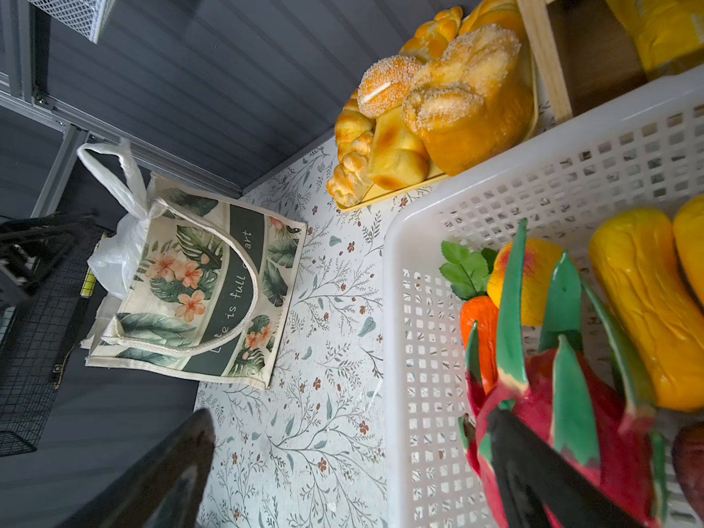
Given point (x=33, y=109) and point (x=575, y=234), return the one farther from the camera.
Point (x=33, y=109).

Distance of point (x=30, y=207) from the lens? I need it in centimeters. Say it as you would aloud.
Sixty-one centimetres.

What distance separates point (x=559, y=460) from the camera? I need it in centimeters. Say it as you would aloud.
Seven centimetres.

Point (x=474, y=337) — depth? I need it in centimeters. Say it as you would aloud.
Twenty-four centimetres.

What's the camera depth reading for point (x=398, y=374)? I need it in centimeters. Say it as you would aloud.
Twenty-four centimetres.

